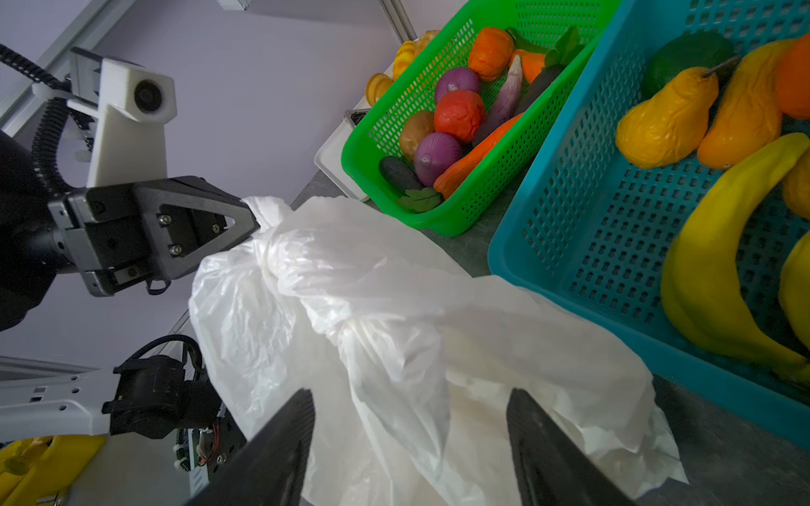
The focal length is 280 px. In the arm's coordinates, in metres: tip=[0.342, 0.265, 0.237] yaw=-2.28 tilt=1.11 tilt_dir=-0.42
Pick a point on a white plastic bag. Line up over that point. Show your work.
White plastic bag: at (338, 308)
Where the gripper would land: (420, 408)
Error right in the picture ≈ -0.025 m
Error up in the picture ≈ 0.032 m
Picture right, in the arm's axes = (cos(yaw), sin(yaw)) = (cos(-2.28), sin(-2.28)) = (-0.651, -0.759)
Picture up, in the arm's axes = (-sin(yaw), cos(yaw)) = (0.759, -0.651)
Move = error right × picture right + error up × picture up = -0.025 × (-0.651, -0.759) + 0.032 × (0.759, -0.651) = (0.041, -0.002) m
Target = tip + move = (0.342, 0.265) + (0.041, -0.002) = (0.383, 0.263) m
Distance to move = √(0.041² + (-0.002)²) = 0.041 m
Lined up before the move (within 0.02 m)? 0.041 ≥ 0.02, so no
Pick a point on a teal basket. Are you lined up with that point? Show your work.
Teal basket: at (595, 218)
Where the gripper would land: (420, 408)
Error right in the picture ≈ 0.110 m
Error up in the picture ≈ 0.177 m
Picture right, in the arm's axes = (cos(yaw), sin(yaw)) = (cos(-2.28), sin(-2.28)) = (-0.651, -0.759)
Picture up, in the arm's axes = (-sin(yaw), cos(yaw)) = (0.759, -0.651)
Move = error right × picture right + error up × picture up = 0.110 × (-0.651, -0.759) + 0.177 × (0.759, -0.651) = (0.063, -0.199) m
Target = tip + move = (0.342, 0.265) + (0.063, -0.199) = (0.405, 0.066) m
Distance to move = √(0.063² + (-0.199)²) = 0.209 m
Lined up (within 0.02 m)? 0.209 ≥ 0.02, so no
